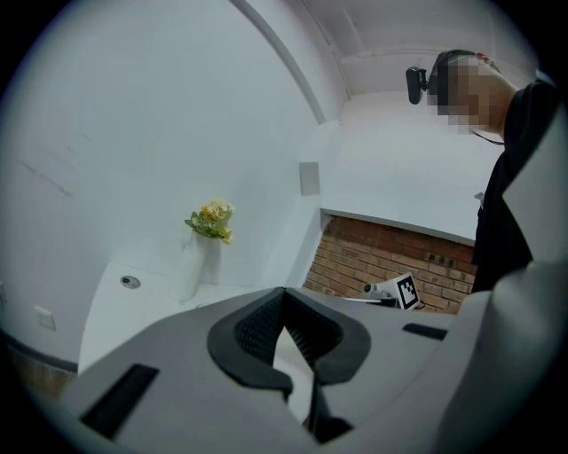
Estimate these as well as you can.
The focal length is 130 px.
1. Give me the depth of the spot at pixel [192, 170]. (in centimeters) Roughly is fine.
approx. 41 cm
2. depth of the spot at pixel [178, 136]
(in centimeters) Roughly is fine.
approx. 34 cm
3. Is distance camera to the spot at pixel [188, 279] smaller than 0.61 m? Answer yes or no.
yes
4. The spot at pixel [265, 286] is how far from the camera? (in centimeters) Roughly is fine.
approx. 79 cm
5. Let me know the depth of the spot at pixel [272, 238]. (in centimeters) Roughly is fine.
approx. 80 cm
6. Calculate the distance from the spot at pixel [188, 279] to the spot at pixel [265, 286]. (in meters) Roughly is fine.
approx. 0.53 m
